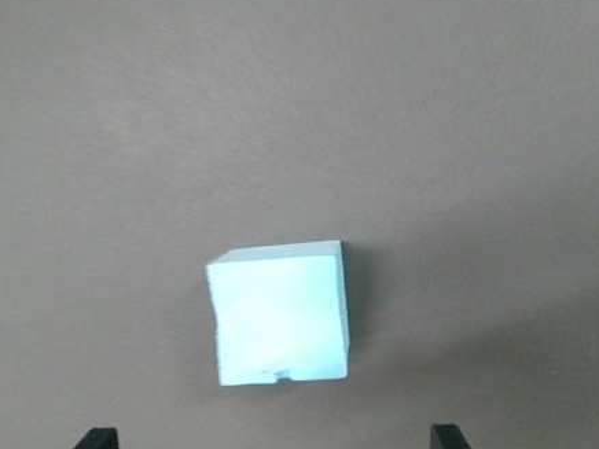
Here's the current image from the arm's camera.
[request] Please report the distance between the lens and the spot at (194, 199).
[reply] Around 12.0 inches
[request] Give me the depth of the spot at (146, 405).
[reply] Around 12.4 inches
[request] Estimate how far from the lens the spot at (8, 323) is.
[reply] Around 12.6 inches
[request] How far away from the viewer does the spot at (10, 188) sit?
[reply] Around 12.4 inches
